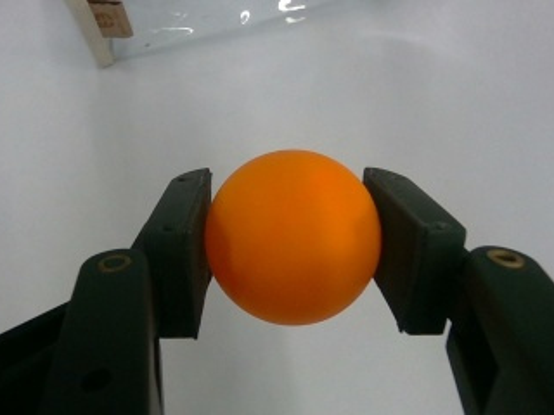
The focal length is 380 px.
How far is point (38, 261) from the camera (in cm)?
24.7
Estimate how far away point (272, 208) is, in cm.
8.6
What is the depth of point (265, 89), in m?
0.251
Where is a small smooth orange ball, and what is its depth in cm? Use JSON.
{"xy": [293, 229], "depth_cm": 8.4}
